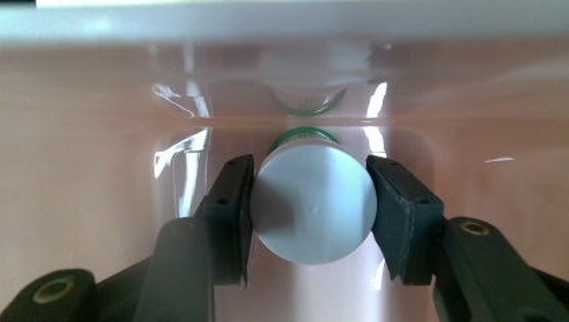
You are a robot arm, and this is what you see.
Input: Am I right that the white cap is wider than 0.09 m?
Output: No
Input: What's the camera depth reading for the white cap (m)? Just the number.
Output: 0.084
